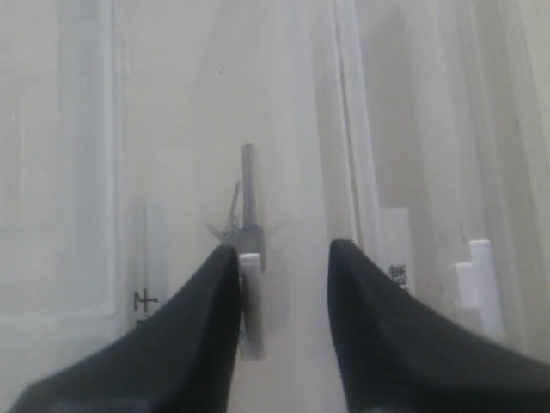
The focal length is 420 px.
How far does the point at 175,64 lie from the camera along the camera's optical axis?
17.2 cm

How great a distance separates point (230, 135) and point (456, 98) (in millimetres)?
101

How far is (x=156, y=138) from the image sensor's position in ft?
0.54

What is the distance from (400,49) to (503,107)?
0.05 m

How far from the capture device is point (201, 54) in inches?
6.87

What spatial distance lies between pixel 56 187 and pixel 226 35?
3.53 inches

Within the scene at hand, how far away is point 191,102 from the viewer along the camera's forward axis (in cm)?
17.1

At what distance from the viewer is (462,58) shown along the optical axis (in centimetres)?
19.0

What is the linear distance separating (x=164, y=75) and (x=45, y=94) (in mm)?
43

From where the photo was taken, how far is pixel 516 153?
0.16 m

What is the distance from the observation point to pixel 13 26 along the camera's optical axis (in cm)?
15.6

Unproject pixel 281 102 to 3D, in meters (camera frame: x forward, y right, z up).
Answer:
(0.176, 0.003, 0.035)

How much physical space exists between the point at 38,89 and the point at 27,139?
0.063 ft

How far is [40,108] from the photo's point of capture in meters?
0.16

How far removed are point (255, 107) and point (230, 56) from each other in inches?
0.94

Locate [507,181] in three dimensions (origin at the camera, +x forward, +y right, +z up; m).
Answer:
(0.165, 0.091, 0.002)

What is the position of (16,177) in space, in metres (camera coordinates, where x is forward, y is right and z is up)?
(0.151, -0.091, 0.003)

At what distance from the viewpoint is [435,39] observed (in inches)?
7.74
